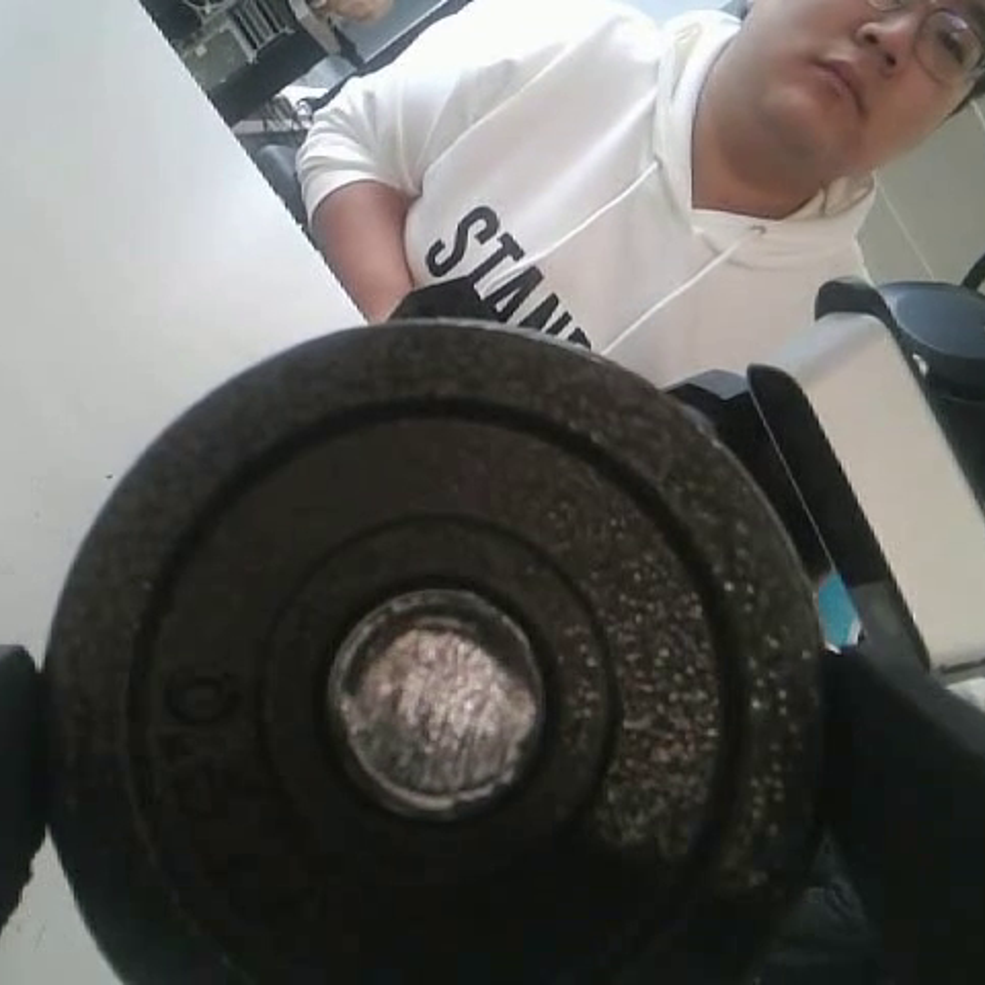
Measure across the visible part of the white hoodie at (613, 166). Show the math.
True size ≈ 45.3 cm
Endpoints: (382, 72), (863, 269)
Size in pixels = √((863 - 382)² + (269 - 72)²) = 520 px
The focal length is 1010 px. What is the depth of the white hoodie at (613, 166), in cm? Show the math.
Depth = focal length · true size / size in pixels = 1010 · 45.3 / 520 = 88.0 cm
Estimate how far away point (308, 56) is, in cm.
266.4
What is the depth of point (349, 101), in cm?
95.3
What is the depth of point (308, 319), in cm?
54.8
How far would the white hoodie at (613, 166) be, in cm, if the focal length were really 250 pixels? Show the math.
Depth = focal length · true size / size in pixels = 250 · 45.3 / 520 = 21.8 cm
